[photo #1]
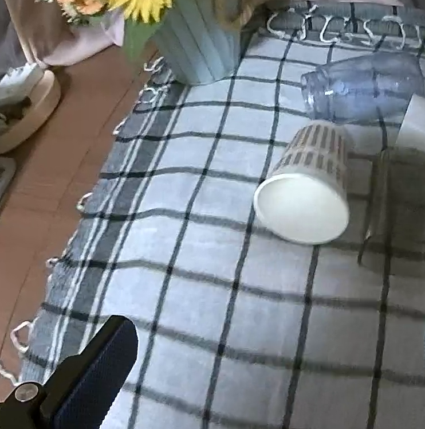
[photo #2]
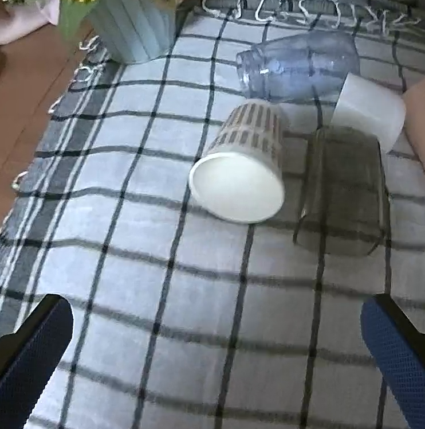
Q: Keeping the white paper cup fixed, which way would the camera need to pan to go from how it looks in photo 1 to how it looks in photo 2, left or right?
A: right
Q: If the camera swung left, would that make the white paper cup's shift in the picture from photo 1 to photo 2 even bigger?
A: no
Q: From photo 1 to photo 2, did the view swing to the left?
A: no
